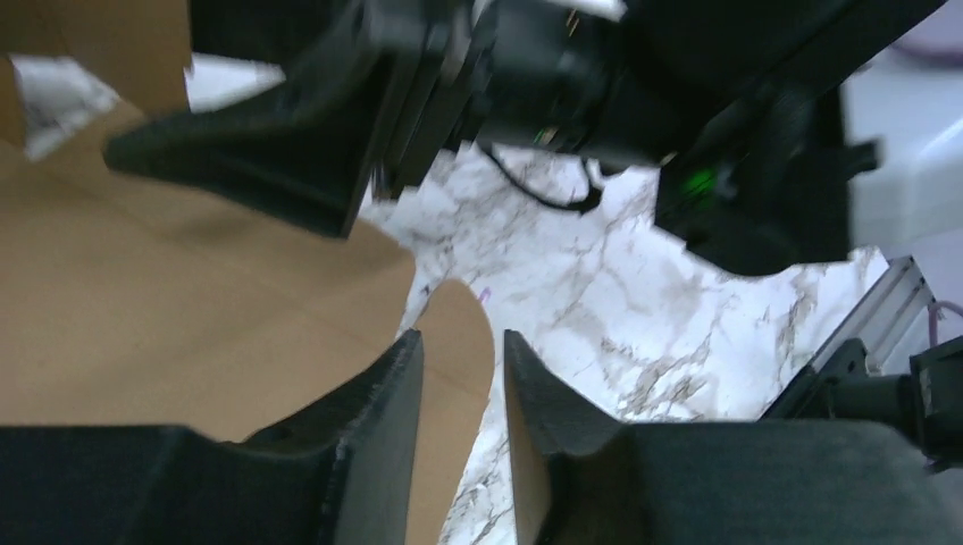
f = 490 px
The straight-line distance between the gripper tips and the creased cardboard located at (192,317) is 146mm.
